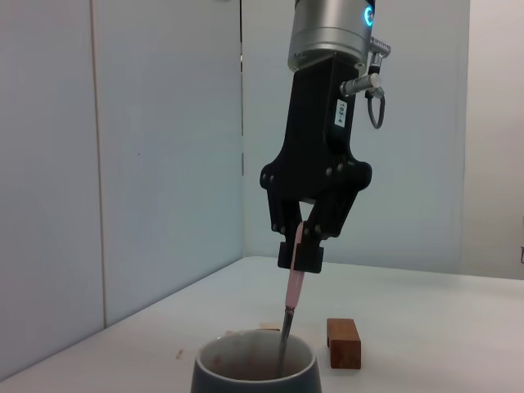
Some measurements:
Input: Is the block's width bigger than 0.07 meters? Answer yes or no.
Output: no
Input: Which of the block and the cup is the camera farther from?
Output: block
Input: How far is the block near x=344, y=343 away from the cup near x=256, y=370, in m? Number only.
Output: 0.158
